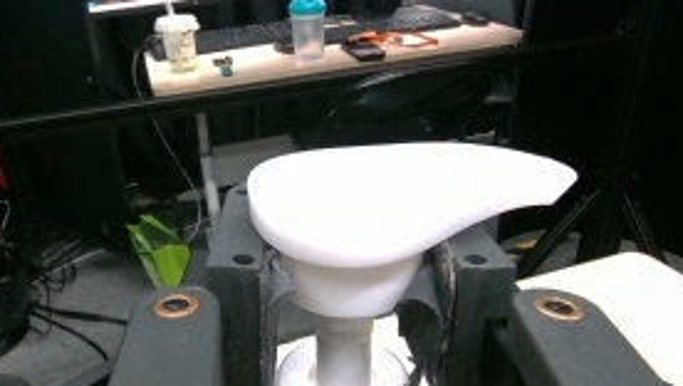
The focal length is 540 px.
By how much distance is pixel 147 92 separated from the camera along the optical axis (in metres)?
1.45

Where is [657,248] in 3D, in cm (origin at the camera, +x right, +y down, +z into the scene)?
(84.1, 15.0, 152.1)

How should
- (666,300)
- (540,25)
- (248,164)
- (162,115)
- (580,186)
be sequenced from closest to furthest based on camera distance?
(666,300)
(162,115)
(540,25)
(580,186)
(248,164)

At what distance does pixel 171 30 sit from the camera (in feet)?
3.96

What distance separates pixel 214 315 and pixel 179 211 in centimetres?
212.6

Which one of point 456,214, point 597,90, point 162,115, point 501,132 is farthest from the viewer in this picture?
point 501,132

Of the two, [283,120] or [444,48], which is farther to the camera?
[283,120]

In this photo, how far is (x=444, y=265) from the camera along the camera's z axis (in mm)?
89

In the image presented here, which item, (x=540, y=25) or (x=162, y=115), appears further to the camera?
(x=540, y=25)

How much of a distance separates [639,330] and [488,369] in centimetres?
63.7

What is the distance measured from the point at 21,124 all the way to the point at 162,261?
542 mm

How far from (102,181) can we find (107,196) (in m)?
0.05

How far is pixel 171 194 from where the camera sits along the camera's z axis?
216.5 centimetres

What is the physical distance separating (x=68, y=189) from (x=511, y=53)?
1.42m

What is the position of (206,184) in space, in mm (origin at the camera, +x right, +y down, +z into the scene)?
(-442, -28, 1723)

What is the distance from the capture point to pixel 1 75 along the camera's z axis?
1.59 m

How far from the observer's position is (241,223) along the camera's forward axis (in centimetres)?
9.3

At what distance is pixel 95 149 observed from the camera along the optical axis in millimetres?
1568

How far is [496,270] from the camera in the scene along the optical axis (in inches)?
3.30

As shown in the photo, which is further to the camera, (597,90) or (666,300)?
(597,90)

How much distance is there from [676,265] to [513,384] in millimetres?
1831

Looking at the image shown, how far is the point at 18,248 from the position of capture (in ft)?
5.47

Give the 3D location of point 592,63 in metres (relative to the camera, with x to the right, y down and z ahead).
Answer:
(0.632, -0.329, 1.425)
